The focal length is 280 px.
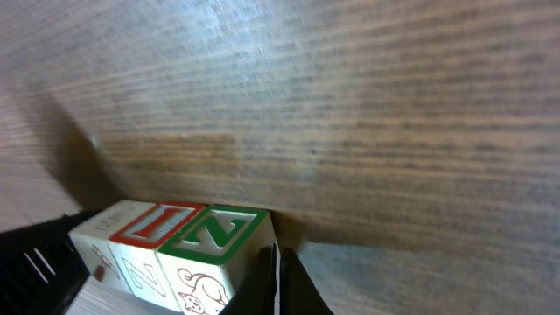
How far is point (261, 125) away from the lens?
9.2cm

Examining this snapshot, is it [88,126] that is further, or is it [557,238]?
[88,126]

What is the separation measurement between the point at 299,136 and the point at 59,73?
12.4 centimetres

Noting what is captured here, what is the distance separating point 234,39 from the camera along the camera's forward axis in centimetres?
8.4

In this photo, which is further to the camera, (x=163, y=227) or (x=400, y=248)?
(x=163, y=227)

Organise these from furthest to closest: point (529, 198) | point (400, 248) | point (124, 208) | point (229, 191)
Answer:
point (124, 208) → point (229, 191) → point (400, 248) → point (529, 198)

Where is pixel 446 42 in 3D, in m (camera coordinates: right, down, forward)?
(0.037, -0.025, 0.061)

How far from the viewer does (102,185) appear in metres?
0.157

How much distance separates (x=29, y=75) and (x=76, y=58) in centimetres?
4.8

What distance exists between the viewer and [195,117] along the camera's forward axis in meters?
0.104

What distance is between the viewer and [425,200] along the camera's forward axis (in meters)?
0.077

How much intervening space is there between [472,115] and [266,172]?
0.061 meters

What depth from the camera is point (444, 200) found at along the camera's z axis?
7.4cm

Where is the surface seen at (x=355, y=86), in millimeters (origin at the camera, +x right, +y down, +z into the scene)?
(20, -18, 73)

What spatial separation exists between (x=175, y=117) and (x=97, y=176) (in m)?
0.080

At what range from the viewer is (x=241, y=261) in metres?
0.091

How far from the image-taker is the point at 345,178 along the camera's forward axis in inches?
3.36

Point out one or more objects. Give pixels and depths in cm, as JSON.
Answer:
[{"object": "green cube", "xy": [219, 241], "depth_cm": 9.5}, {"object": "red cube", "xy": [162, 222], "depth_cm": 11.4}]
